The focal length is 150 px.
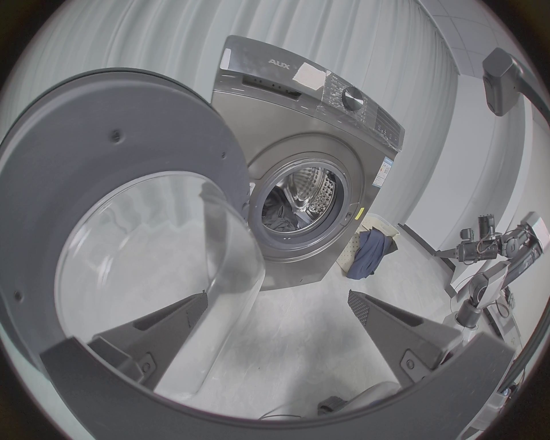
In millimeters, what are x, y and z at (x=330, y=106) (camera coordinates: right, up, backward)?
(123, 251, -269)

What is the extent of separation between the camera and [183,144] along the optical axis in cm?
11.2

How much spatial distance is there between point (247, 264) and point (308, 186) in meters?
0.585

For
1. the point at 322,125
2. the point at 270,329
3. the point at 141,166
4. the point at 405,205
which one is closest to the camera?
the point at 141,166

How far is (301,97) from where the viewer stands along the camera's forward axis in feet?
0.815

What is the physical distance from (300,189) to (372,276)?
0.850 meters

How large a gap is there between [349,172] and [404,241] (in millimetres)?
2024

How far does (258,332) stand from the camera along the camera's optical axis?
0.508 meters

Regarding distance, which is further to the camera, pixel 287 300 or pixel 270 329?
pixel 287 300

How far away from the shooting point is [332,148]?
0.351 m

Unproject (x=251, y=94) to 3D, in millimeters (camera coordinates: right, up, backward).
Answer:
(-44, 238, -229)

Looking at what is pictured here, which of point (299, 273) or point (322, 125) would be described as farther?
point (299, 273)

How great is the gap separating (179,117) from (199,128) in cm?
2.7

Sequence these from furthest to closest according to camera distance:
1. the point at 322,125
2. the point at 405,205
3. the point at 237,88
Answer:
the point at 405,205 → the point at 322,125 → the point at 237,88

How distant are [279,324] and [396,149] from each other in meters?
0.805

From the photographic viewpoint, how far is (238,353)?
42.3cm

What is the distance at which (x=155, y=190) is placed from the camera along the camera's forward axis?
10.4 centimetres

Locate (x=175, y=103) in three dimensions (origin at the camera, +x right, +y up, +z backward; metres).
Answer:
(-0.077, 0.090, -0.083)

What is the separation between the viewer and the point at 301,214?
781mm

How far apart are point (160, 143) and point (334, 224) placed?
1.766 ft

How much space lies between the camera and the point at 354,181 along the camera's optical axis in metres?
0.439

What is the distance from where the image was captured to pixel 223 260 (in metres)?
0.294

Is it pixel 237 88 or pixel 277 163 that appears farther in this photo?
pixel 277 163
